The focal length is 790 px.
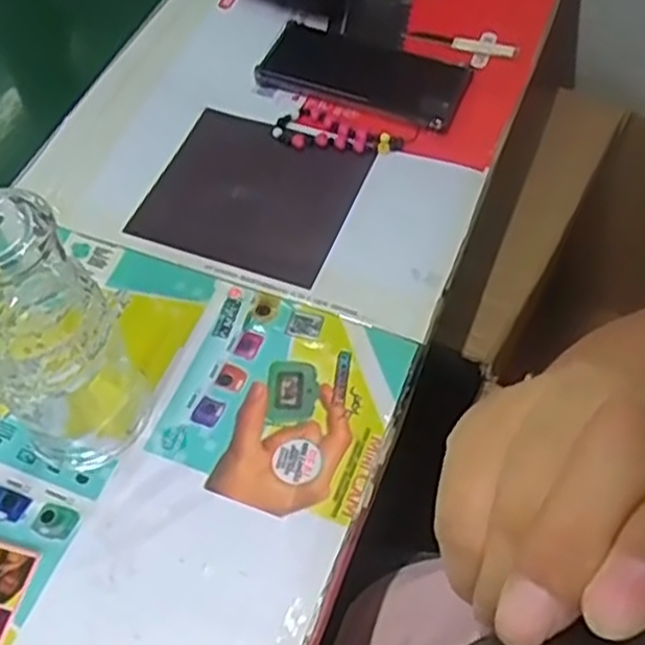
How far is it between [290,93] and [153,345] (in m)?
0.248

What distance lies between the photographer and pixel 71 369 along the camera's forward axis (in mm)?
401

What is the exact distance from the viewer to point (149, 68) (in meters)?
0.660

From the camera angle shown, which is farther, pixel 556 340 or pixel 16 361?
pixel 556 340

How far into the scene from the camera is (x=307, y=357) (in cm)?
50.6

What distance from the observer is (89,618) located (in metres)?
0.415

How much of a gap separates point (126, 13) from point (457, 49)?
51.8cm

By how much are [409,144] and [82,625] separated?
40.3 centimetres

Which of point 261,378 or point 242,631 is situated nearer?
point 242,631

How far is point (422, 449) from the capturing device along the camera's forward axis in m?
0.619

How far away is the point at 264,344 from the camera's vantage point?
0.511 m

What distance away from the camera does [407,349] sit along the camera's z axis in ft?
1.661

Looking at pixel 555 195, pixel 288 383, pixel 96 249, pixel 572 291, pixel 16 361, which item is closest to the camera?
pixel 16 361

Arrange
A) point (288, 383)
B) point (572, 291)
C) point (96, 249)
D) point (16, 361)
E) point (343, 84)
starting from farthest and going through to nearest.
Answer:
point (572, 291), point (343, 84), point (96, 249), point (288, 383), point (16, 361)

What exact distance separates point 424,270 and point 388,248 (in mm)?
30

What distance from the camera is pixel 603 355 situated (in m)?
0.354

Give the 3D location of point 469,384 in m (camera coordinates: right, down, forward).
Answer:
(0.115, 0.049, 0.620)

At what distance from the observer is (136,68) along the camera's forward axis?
26.00 inches

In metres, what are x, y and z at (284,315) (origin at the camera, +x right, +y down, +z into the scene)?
(-0.026, -0.005, 0.525)

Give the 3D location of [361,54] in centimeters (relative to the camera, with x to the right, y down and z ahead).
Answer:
(3.3, -22.5, 66.1)

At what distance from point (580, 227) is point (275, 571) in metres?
0.624

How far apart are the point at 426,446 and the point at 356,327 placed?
15.4 cm

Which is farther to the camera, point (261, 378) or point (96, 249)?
point (96, 249)
